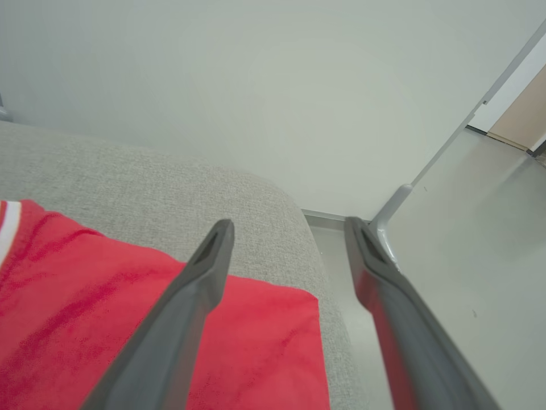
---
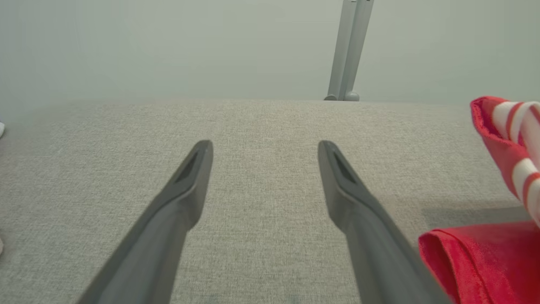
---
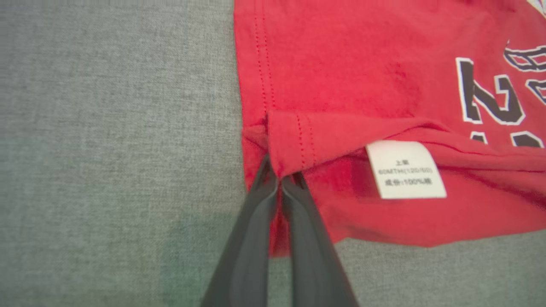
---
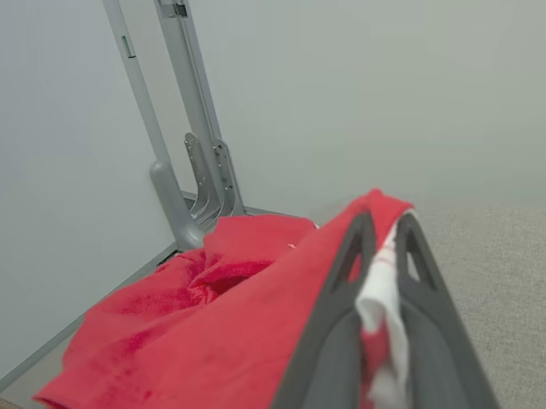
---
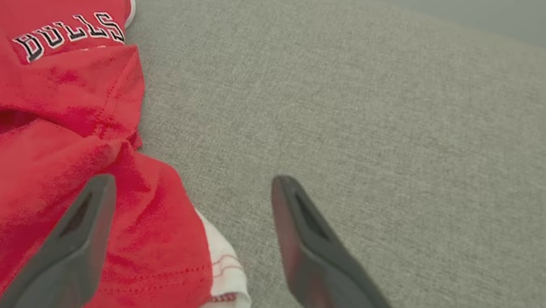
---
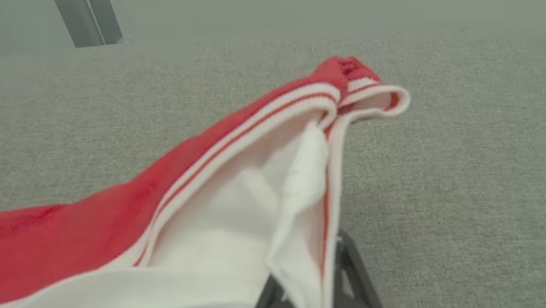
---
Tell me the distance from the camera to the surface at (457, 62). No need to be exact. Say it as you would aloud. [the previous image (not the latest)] Twenty-eight centimetres.
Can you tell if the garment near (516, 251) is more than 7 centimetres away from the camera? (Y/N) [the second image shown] Y.
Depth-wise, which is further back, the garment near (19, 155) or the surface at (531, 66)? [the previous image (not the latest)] The surface at (531, 66).
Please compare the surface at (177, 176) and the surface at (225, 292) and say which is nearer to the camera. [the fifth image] The surface at (225, 292).
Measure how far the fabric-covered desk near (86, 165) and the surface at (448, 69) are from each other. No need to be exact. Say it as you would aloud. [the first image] Sixty-eight centimetres.
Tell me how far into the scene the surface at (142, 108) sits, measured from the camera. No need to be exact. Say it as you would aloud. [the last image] Twenty-seven centimetres.
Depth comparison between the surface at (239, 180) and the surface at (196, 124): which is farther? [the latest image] The surface at (196, 124).
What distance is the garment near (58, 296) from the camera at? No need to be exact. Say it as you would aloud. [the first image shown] Thirteen centimetres.
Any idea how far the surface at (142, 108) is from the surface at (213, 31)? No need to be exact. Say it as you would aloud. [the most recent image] Forty-four centimetres.
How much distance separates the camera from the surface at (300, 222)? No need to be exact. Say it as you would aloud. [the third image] Seven centimetres.
